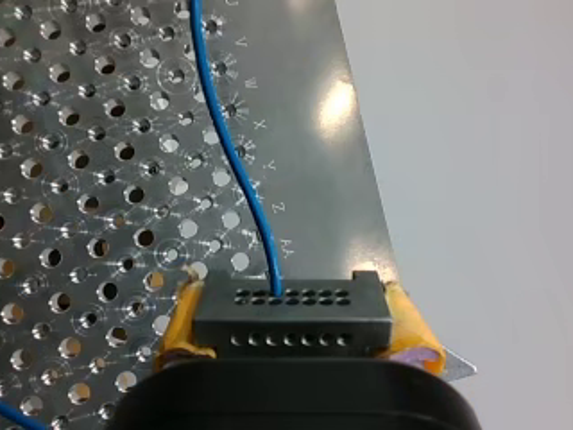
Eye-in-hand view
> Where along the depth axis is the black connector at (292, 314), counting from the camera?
108 millimeters from the camera.
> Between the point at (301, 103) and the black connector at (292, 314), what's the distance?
Around 167 millimeters, point to point.
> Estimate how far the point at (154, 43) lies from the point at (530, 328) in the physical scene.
About 233 millimeters apart.
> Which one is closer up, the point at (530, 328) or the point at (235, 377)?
That would be the point at (235, 377).
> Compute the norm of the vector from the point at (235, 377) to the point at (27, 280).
I'd say 186 millimeters.
